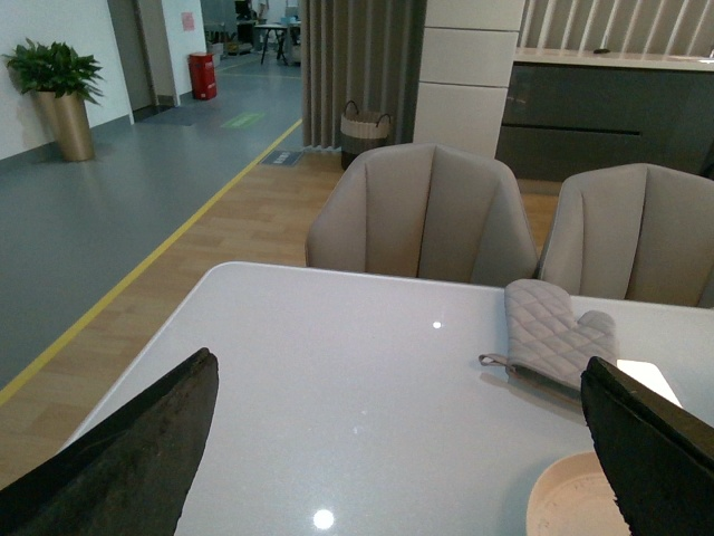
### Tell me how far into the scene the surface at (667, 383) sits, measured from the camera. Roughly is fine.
58 centimetres, roughly.

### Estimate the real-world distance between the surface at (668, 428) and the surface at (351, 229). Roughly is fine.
80 centimetres

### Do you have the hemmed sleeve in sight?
no

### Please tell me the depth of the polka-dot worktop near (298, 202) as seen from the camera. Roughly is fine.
I don't see any polka-dot worktop in this image.

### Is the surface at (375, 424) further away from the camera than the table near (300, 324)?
no

